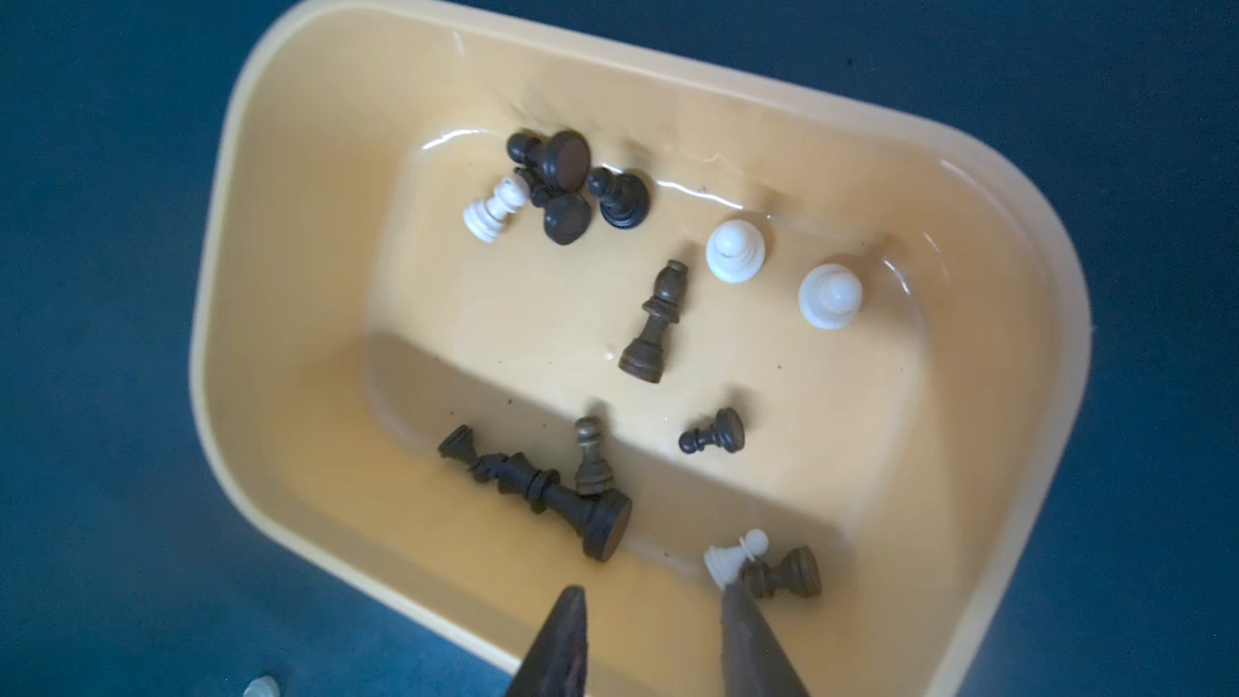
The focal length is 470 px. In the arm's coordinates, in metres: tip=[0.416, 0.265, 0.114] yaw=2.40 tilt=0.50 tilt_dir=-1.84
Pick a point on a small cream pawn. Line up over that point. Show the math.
Small cream pawn: pixel (724, 560)
Where the gripper would land: (696, 484)
Error right in the image ≈ 0.012 m
Error up in the image ≈ -0.025 m
Image right, in the arm's axes = (cos(yaw), sin(yaw)) = (cos(2.40), sin(2.40)) = (-0.737, 0.675)
Image up, in the arm's axes = (-sin(yaw), cos(yaw)) = (-0.675, -0.737)
Move = error right × image right + error up × image up = 0.012 × (-0.737, 0.675) + (-0.025) × (-0.675, -0.737) = (0.008, 0.027) m
Target = tip + move = (0.416, 0.265) + (0.008, 0.027) = (0.424, 0.292) m
Length of the move = √(0.008² + 0.027²) = 0.028 m
Lined up already (within 0.02 m)? 0.028 ≥ 0.02, so no
